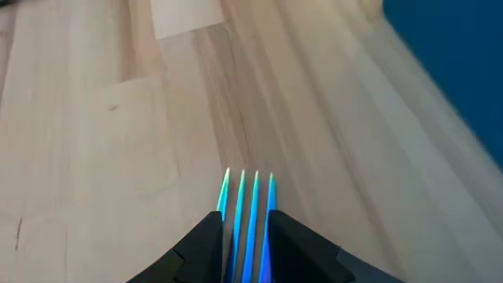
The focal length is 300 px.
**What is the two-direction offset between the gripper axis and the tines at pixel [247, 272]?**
Left: 0.1 cm / down: 1.7 cm

